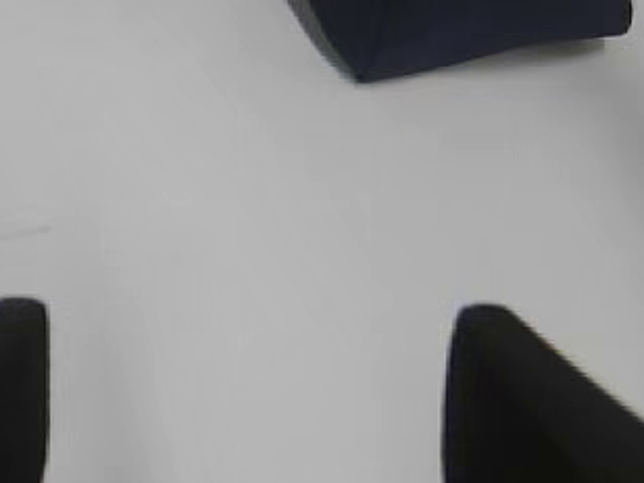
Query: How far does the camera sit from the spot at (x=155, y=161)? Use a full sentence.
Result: The spot at (x=155, y=161) is at a depth of 41.5 cm.
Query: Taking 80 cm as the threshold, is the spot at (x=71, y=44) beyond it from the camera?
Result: nope
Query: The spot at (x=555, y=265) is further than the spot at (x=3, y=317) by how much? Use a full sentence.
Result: The offset in depth of the spot at (x=555, y=265) relative to the spot at (x=3, y=317) is 29.0 cm.
